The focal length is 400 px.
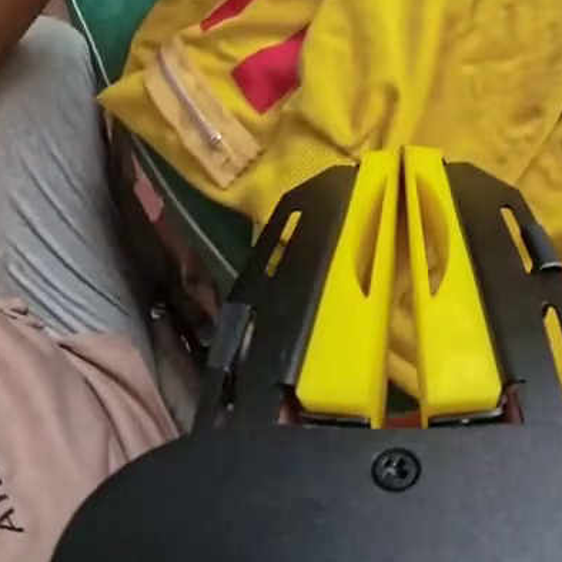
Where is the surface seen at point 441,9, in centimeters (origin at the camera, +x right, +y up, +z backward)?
(8.3, 14.9, -17.4)

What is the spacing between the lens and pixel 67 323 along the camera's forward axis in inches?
18.00

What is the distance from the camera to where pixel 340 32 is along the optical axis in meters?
0.189

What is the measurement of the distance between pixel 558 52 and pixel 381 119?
4.19 inches

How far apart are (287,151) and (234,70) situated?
77 millimetres

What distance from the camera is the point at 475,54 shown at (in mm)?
170

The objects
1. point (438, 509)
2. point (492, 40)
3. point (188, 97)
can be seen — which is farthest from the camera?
point (188, 97)

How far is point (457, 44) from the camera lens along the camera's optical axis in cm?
17.5

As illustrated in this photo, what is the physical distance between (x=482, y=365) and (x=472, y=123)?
0.163m

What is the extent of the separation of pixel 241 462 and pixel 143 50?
0.342m

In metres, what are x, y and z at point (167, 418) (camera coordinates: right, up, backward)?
(-0.146, -0.173, -0.505)

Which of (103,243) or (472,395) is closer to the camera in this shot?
(472,395)

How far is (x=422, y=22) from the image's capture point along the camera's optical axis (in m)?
0.174

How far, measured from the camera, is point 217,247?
284 millimetres

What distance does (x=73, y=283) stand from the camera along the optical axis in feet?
1.489

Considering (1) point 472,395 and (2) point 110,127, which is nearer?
(1) point 472,395

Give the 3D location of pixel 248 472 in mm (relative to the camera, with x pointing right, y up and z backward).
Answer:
(-6, -28, -58)

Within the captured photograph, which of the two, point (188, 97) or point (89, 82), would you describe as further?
point (89, 82)

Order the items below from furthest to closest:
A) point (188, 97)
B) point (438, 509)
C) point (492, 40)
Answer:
point (188, 97)
point (492, 40)
point (438, 509)

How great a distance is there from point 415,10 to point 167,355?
48.8 cm

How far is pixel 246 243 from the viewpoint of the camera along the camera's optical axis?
27.1 centimetres

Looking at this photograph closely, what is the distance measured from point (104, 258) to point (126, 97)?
23.8 cm

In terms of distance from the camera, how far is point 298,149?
21.4 cm
